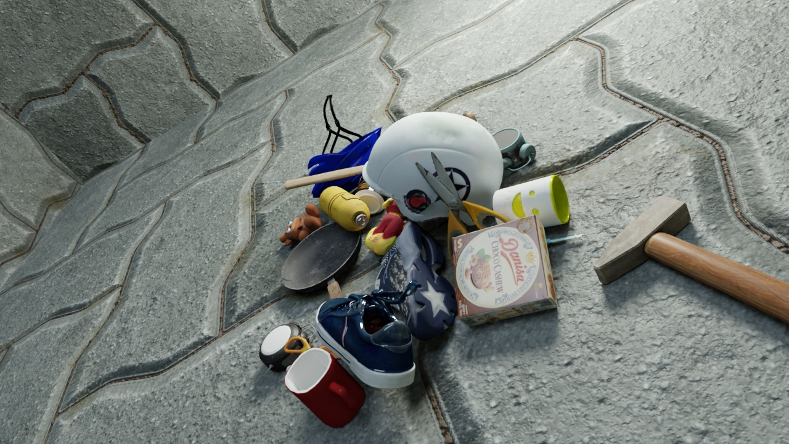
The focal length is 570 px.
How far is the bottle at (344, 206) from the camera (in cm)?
122.1
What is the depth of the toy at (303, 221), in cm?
136.9
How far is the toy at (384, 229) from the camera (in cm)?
116.2
